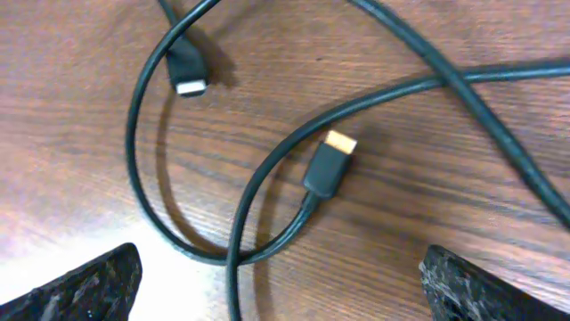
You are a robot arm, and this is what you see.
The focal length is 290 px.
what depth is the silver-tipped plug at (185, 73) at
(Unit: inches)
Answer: Looks like 6 inches.
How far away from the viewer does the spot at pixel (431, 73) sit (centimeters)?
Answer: About 12 centimeters.
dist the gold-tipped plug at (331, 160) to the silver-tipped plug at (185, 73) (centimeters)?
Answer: approx 9 centimeters
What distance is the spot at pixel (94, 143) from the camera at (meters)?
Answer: The depth is 0.20 meters.
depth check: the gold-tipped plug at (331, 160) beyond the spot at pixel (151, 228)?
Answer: no
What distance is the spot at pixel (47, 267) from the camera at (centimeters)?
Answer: The camera is 20 centimeters from the spot at pixel (47, 267).
